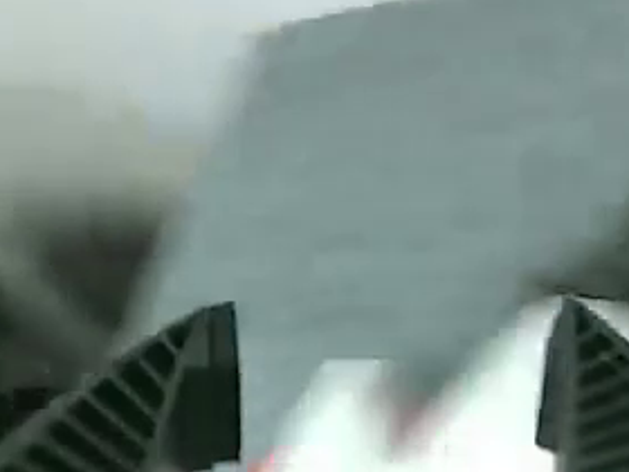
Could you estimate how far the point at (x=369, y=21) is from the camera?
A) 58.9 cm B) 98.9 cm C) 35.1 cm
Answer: A)
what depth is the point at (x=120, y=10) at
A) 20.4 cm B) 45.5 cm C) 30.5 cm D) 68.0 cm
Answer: D)
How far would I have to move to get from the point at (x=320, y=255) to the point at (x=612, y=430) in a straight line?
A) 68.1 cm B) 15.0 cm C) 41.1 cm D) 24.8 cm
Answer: C)
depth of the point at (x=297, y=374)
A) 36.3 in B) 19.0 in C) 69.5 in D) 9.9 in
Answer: B)
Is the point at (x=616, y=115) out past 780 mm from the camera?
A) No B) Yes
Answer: A)
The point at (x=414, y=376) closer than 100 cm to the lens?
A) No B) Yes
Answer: B)
